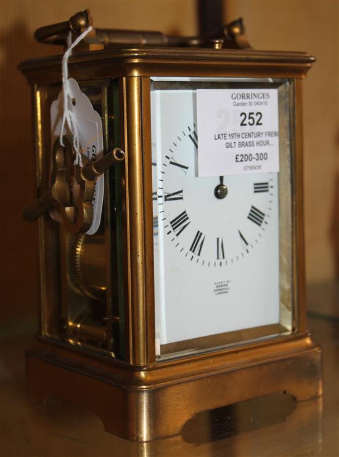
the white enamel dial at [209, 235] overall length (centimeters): 8.6
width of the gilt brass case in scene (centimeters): 9.0
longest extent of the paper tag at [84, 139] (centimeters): 5.3
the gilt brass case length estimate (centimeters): 13.2
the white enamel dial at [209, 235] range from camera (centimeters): 44.6
